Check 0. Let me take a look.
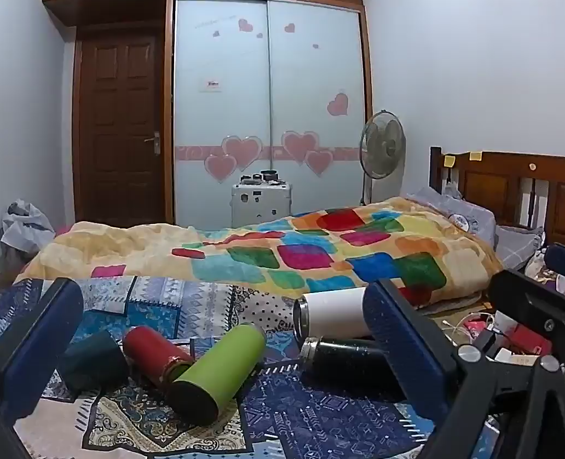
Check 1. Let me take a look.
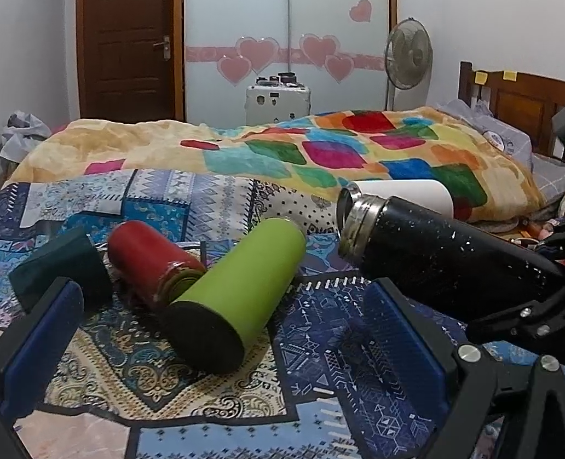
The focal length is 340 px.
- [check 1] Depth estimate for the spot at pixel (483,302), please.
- Roughly 0.18 meters from the viewpoint.
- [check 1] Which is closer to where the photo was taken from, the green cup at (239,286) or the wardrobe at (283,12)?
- Looks like the green cup.
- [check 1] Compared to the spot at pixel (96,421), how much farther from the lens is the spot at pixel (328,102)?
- By about 2.02 meters.
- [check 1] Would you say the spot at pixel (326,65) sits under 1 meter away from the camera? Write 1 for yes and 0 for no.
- 0
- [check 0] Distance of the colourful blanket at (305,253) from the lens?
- I'd say 1.04 meters.
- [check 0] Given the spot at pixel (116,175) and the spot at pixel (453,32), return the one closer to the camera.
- The spot at pixel (453,32) is closer.
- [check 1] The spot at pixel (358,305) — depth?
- Close to 0.31 meters.
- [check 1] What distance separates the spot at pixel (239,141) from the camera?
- Its depth is about 0.83 meters.
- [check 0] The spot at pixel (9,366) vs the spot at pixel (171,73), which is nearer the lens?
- The spot at pixel (9,366) sits closer.
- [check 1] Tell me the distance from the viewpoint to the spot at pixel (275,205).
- About 0.62 meters.
